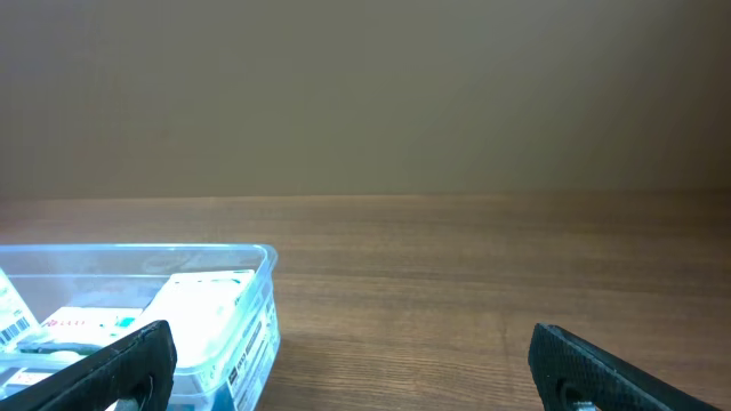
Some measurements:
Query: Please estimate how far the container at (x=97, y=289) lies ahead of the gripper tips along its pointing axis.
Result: About 22.8 cm, forward only.
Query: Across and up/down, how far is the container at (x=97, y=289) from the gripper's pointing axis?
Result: You'd move 26.9 cm to the left and 16.1 cm down.
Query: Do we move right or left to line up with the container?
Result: Hmm, left.
